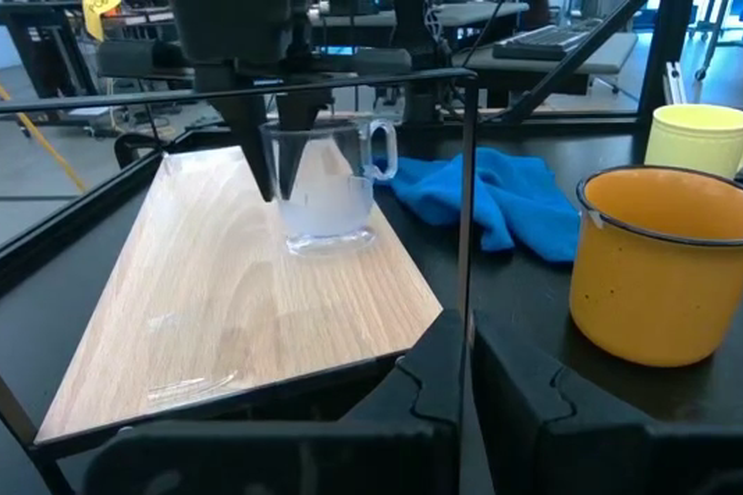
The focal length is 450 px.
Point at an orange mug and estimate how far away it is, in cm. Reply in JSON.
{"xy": [669, 214], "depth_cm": 31.2}
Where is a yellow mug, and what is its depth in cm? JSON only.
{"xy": [704, 134], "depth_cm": 41.2}
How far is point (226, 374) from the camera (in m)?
0.234
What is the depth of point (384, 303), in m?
0.281
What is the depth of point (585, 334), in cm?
31.0
